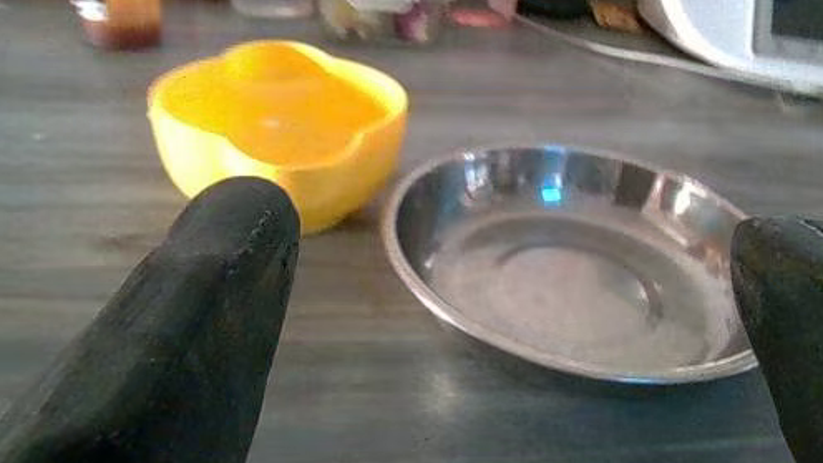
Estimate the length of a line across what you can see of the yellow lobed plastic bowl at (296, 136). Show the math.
Physical span ≈ 10.6 cm
Edges: (148, 90), (397, 168)
Span in the image = sqrt((397 - 148)^2 + (168 - 90)^2) = 261 px
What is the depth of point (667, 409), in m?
0.220
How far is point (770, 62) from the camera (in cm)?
52.8
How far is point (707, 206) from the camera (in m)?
0.293
